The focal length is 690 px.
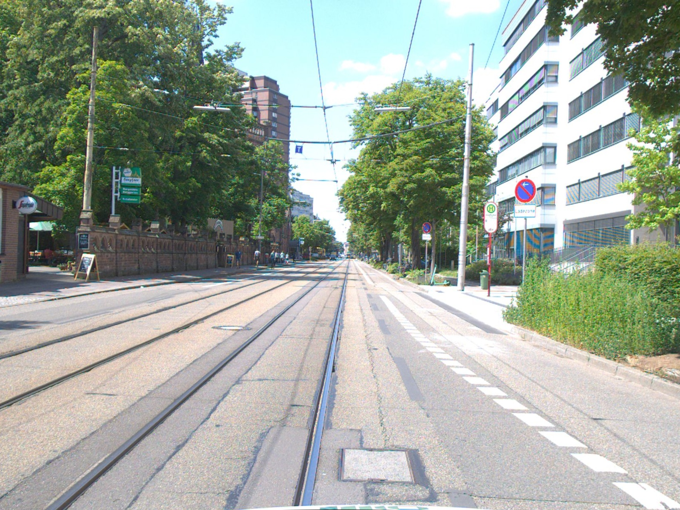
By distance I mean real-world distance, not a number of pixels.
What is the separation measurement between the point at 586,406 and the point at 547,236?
162ft

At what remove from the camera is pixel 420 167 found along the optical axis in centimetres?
3843

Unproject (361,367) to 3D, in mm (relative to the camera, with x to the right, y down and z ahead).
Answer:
(302, 1488, 9530)

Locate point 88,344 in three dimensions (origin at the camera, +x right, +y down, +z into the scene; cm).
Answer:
(-407, 138, 1107)

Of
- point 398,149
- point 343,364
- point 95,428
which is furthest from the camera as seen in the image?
point 398,149

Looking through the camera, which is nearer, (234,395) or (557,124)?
(234,395)

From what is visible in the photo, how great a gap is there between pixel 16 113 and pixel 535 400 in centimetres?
5095

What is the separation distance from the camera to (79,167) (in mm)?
35106

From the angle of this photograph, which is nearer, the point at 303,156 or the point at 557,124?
the point at 303,156

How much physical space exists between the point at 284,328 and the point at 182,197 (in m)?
37.2

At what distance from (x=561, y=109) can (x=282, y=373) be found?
166ft

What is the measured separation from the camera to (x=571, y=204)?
52.3m

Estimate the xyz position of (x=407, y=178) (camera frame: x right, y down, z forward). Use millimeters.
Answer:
(3808, -4085, 38555)

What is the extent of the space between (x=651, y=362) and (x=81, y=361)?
8203 mm

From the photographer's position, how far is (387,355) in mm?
10750

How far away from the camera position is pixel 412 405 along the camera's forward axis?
707cm

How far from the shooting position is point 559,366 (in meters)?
10.6

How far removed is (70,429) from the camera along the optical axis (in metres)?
5.81

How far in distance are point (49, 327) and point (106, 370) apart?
531 cm

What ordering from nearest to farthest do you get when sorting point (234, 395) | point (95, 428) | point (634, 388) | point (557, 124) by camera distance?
1. point (95, 428)
2. point (234, 395)
3. point (634, 388)
4. point (557, 124)

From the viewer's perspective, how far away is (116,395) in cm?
729

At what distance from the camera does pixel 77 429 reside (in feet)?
19.1

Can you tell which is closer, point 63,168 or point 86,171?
point 86,171
